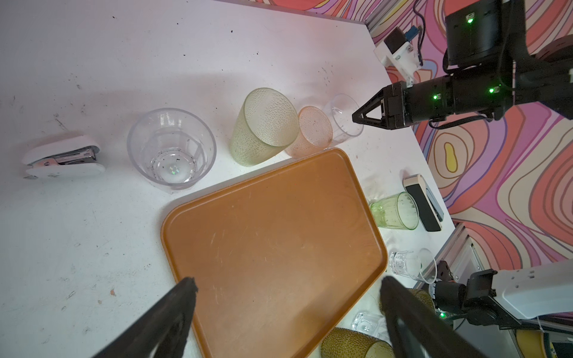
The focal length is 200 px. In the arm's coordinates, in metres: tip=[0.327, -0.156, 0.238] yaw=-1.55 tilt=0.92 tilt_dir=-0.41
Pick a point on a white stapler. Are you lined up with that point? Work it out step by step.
White stapler: pixel (62, 160)
Where the gripper would land if lowered straight down: (208, 266)
Gap right in the picture ≈ -0.167 m
Gap up in the picture ≈ 0.106 m
Picture right, in the arm's axes = (cos(yaw), sin(yaw)) = (cos(-1.55), sin(-1.55)) = (0.021, -1.000)
Picture up, in the arm's axes = (-sin(yaw), cos(yaw)) = (1.000, 0.021)
Move = gap right × picture right + gap up × picture up = -0.167 × (0.021, -1.000) + 0.106 × (1.000, 0.021) = (0.102, 0.169) m
New position = tip + move = (0.327, -0.156) + (0.102, 0.169) = (0.429, 0.013) m
Distance to move = √(0.102² + 0.169²) = 0.197 m
Lined up (within 0.02 m)? 0.197 ≥ 0.02, so no
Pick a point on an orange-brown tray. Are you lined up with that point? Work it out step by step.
Orange-brown tray: pixel (272, 242)
Where the gripper would land if lowered straight down: (208, 266)
Gap right in the picture ≈ 0.097 m
Gap up in the picture ≈ 0.032 m
Picture right, in the arm's axes = (cos(yaw), sin(yaw)) = (cos(-1.55), sin(-1.55)) = (0.021, -1.000)
Picture up, in the arm's axes = (-sin(yaw), cos(yaw)) = (1.000, 0.021)
Move = gap right × picture right + gap up × picture up = 0.097 × (0.021, -1.000) + 0.032 × (1.000, 0.021) = (0.034, -0.096) m
New position = tip + move = (0.327, -0.156) + (0.034, -0.096) = (0.361, -0.252) m
Distance to move = √(0.034² + (-0.096)²) = 0.102 m
Lined up (within 0.02 m)? 0.102 ≥ 0.02, so no
